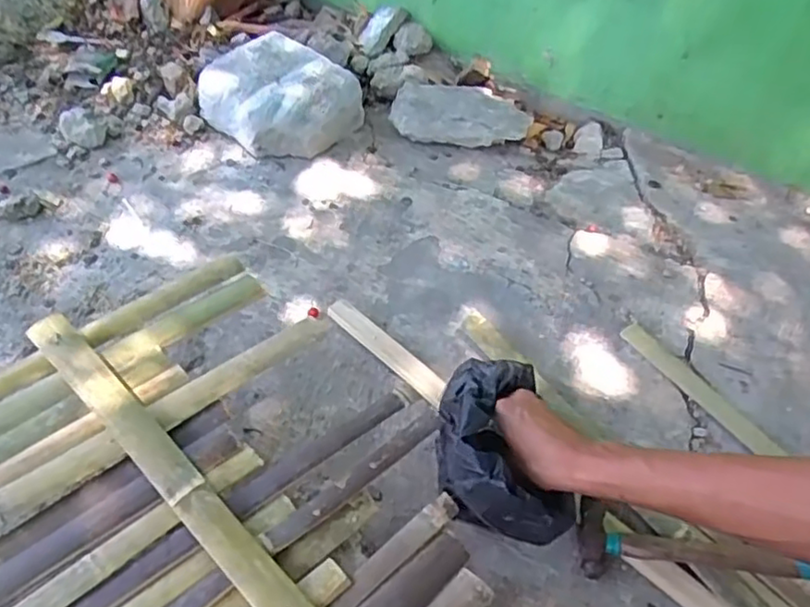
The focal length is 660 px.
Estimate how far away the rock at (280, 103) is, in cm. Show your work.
Opposite edges: (197, 94), (362, 94)
Physical span ≈ 28.5 cm
Span in the image = 362 - 197 = 165 px
Depth = focal length · physical span / span in the image = 660 · 28.5 / 165 = 114.0 cm
